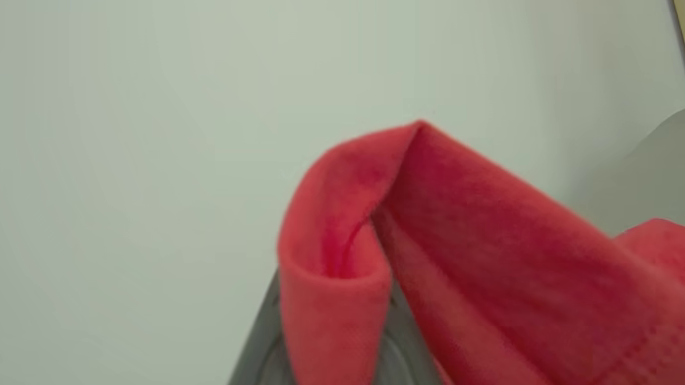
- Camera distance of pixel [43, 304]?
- 62 centimeters
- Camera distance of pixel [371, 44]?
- 91 centimeters
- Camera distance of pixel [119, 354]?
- 66 centimeters
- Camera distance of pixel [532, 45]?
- 113 centimeters
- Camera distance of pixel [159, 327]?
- 69 centimeters
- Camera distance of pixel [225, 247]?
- 75 centimeters
